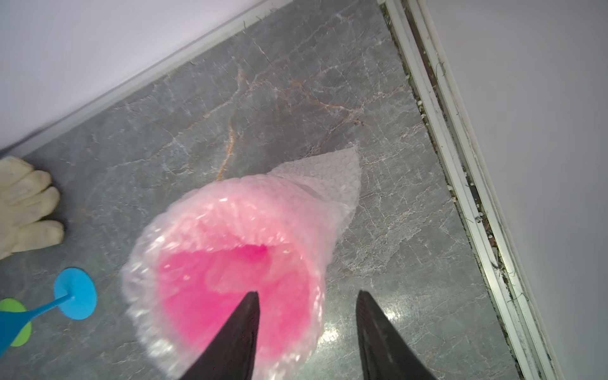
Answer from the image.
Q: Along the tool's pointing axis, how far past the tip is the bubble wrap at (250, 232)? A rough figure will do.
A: 0.02m
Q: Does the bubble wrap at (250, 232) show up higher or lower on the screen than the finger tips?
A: higher
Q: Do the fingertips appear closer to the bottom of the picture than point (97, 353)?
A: no
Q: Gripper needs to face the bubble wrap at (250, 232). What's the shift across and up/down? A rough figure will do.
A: 0.03m to the left, 0.02m up
